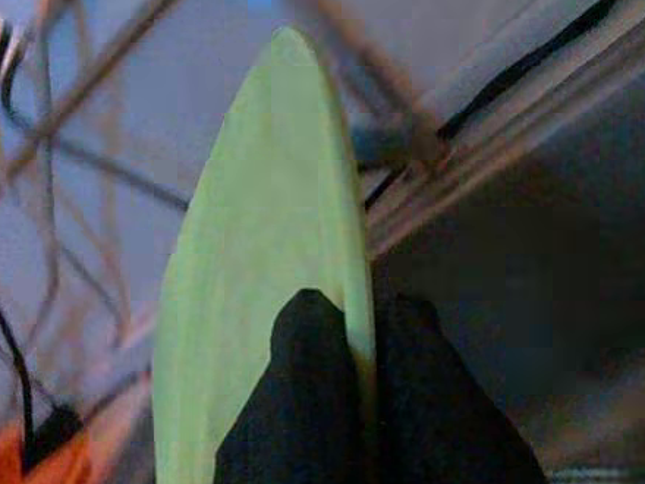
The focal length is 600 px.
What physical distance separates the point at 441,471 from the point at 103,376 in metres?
0.52

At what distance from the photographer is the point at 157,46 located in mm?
418

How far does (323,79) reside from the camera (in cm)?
10.5

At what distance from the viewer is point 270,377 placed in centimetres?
7.2

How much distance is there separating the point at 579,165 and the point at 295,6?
0.691 feet

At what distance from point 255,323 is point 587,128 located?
0.780 feet

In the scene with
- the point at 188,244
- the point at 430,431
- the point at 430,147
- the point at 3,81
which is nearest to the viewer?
the point at 430,431

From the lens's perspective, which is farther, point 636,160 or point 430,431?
point 636,160

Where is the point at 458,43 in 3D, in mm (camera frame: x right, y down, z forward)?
(93, -136, 409)

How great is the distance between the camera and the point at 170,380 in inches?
9.73

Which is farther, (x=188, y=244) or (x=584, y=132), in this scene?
(x=584, y=132)

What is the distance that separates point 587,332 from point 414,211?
0.13 meters

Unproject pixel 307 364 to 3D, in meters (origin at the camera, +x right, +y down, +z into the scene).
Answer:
(-0.002, 0.015, 0.072)

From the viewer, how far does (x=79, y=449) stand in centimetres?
39.8

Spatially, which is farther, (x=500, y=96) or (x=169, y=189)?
(x=169, y=189)

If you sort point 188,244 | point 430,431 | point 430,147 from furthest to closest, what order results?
point 430,147 > point 188,244 > point 430,431

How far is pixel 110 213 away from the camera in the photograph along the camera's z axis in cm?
46.5

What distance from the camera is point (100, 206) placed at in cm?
46.2

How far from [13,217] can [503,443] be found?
0.48 metres

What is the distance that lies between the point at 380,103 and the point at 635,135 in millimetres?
143

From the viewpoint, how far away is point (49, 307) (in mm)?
498

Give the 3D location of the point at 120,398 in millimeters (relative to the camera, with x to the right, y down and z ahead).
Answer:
(-175, 135, 499)

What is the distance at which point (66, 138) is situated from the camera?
441mm
